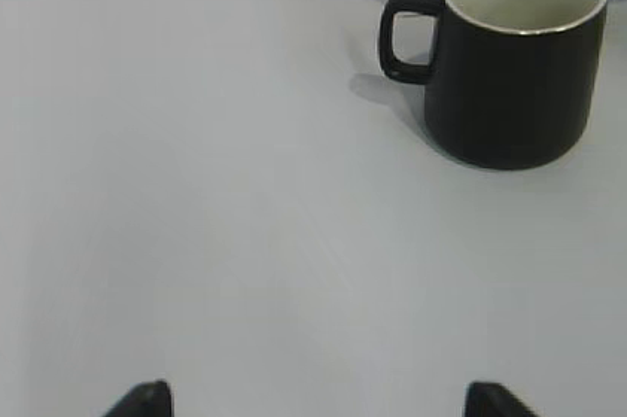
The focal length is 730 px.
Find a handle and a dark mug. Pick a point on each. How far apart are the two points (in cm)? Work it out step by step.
Handle: at (426, 3), depth ~ 38.2 cm
Dark mug: at (520, 11), depth ~ 40.0 cm
Gap across the image ~ 5.4 cm
Depth gap = 40.0 - 38.2 = 1.8 cm
Total distance = sqrt(gap across the image**2 + depth gap**2) = sqrt(5.4**2 + 1.8**2) = 5.7 cm
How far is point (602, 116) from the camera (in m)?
0.421
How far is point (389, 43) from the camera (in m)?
0.416
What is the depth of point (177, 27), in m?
0.520
